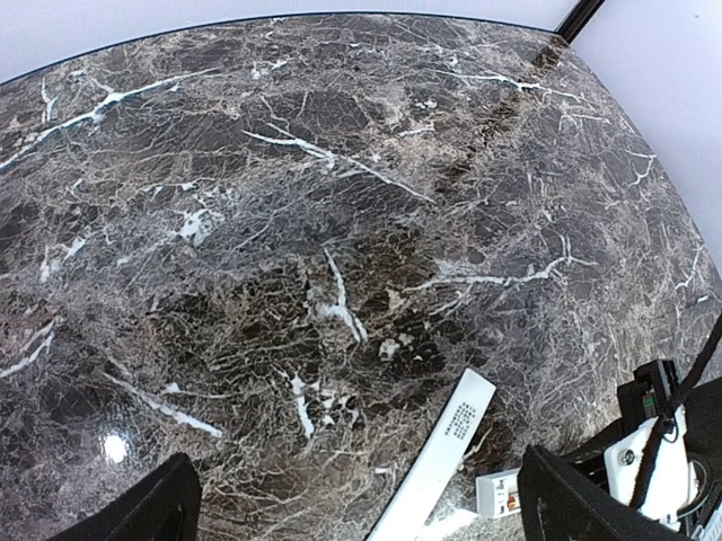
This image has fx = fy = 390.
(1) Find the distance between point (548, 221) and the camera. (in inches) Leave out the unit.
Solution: 13.8
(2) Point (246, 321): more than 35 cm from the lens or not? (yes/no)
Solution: no
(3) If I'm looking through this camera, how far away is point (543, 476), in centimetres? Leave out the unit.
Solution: 7.8
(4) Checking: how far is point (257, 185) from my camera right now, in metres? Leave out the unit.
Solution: 0.281
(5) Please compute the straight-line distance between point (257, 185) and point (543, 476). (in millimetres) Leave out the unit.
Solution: 262
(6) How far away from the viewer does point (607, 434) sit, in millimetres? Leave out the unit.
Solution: 170
